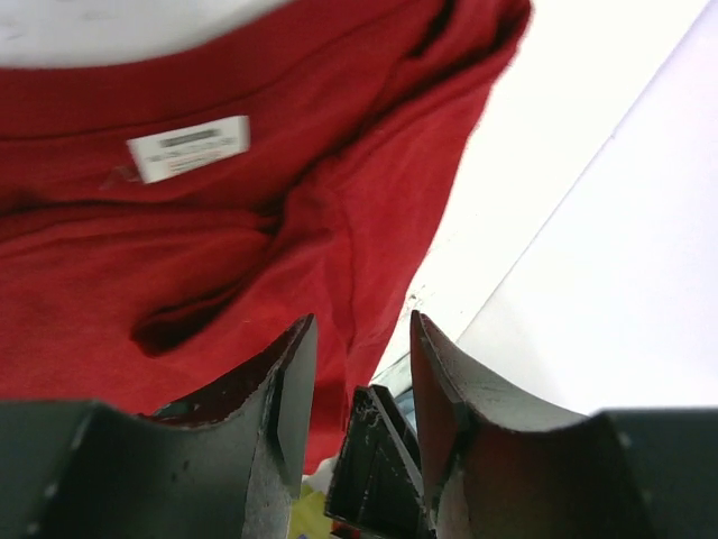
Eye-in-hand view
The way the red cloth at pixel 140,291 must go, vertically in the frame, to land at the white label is up.
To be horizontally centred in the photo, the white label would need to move right.
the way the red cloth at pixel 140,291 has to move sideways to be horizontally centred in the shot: right.
